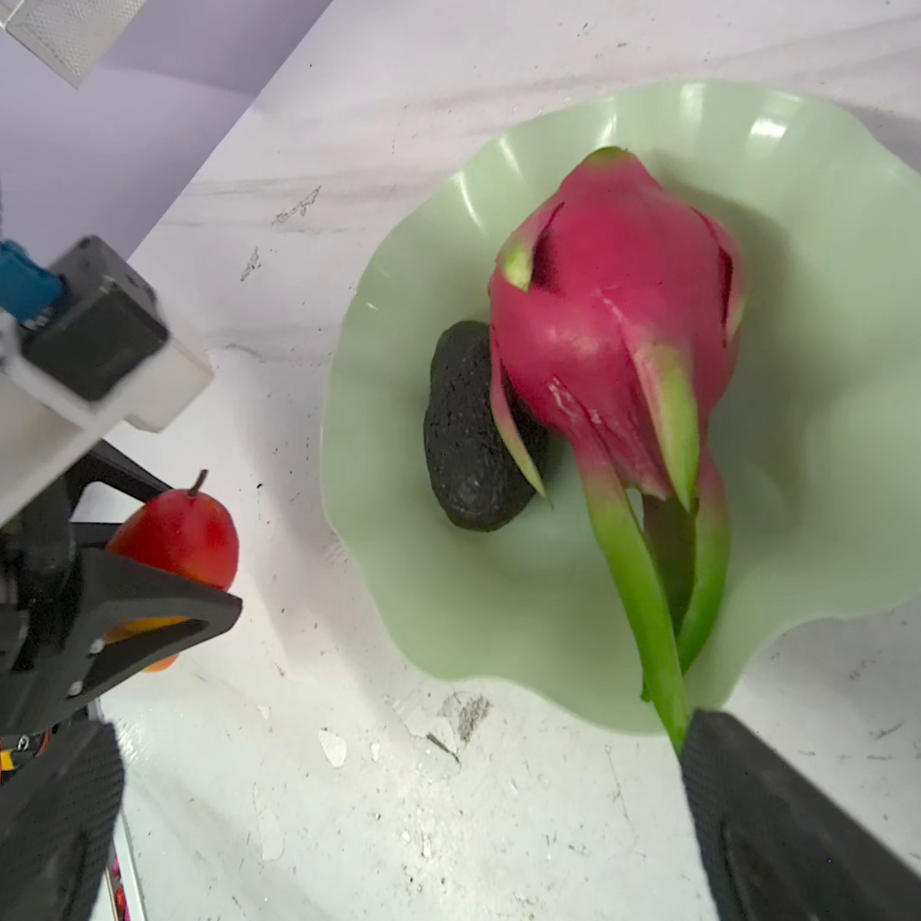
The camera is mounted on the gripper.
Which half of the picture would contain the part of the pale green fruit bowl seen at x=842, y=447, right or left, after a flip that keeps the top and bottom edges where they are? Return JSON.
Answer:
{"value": "left"}
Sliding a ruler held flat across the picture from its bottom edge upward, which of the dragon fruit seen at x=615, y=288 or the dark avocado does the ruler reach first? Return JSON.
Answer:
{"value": "the dark avocado"}
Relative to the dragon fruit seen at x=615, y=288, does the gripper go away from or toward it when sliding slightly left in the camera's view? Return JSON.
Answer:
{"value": "away from"}
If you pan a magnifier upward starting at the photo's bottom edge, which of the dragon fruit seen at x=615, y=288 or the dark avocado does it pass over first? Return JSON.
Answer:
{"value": "the dark avocado"}
